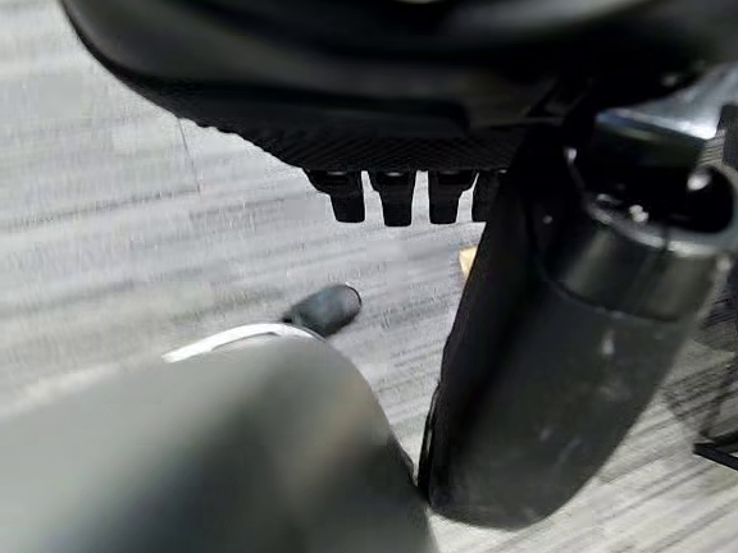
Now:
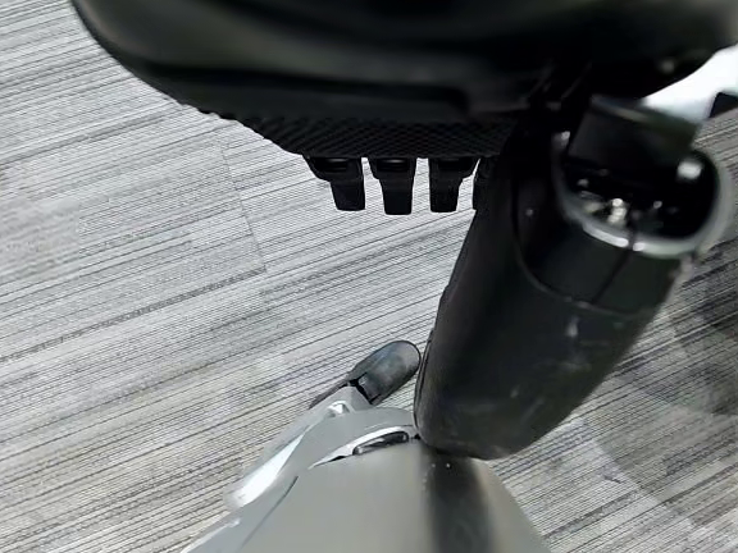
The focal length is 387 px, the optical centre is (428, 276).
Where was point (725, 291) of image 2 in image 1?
hidden
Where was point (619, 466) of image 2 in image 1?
hidden
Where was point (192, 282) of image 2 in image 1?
[112, 192]
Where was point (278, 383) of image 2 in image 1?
[205, 315]
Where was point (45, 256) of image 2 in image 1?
out of view
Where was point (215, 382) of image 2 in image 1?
[131, 306]
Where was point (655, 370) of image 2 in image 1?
hidden
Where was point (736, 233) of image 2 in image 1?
hidden
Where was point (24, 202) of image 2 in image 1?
out of view
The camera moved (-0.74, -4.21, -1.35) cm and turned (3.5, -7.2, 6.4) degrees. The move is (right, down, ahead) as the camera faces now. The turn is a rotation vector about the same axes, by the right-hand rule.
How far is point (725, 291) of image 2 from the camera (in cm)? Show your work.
Match in image 1: hidden, so can't triangulate
Depth ≈ 69.1 cm
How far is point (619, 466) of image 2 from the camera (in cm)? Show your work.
Match in image 1: hidden, so can't triangulate
Depth ≈ 62.6 cm
